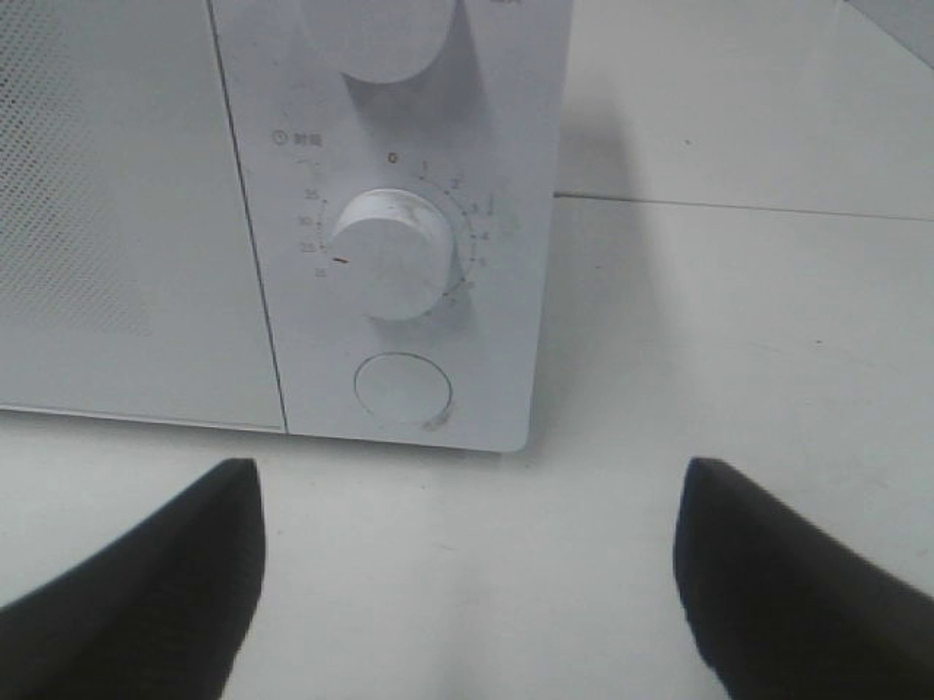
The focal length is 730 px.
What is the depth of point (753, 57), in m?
0.778
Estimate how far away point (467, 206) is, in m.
0.217
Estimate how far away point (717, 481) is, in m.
0.109
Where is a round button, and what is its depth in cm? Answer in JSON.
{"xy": [403, 390], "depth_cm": 26.3}
